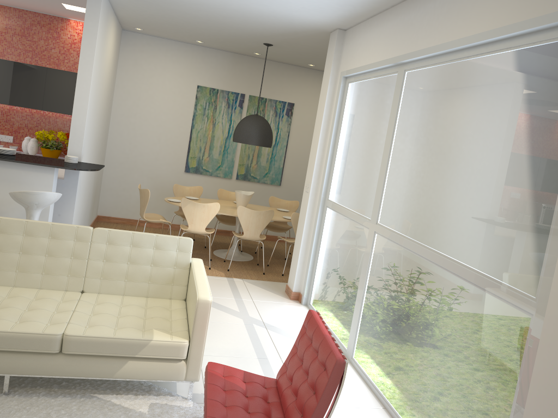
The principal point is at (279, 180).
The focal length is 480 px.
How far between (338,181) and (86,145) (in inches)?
121

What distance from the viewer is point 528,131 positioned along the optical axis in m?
2.60

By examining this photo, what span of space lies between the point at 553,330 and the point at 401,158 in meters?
1.96

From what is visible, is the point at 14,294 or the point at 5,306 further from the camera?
the point at 14,294

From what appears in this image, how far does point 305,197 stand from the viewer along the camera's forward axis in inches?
226

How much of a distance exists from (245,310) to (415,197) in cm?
239

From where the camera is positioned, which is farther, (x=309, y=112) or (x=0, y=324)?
(x=309, y=112)

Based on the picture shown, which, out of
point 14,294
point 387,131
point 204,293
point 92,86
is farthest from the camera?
point 92,86

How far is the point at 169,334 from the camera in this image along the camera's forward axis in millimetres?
3235

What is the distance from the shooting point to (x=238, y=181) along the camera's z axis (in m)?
8.58

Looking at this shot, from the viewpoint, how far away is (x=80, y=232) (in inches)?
147

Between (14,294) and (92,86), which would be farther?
(92,86)

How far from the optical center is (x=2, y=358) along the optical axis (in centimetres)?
292

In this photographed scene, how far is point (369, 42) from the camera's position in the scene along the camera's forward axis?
475cm

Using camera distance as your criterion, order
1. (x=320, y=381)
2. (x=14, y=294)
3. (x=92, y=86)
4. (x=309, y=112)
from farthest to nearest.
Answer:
(x=309, y=112), (x=92, y=86), (x=14, y=294), (x=320, y=381)

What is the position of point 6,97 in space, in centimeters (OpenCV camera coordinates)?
(-411, -125, 726)

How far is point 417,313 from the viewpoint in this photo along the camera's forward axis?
3.38m

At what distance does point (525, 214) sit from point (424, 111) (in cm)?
136

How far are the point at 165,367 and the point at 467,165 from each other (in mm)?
2347

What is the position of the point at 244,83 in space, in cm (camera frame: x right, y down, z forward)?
(-60, -170, 839)

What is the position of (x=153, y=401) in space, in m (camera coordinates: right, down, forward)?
(-0.82, 1.45, 3.16)

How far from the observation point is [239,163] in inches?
335

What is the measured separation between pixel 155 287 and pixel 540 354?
2709 millimetres
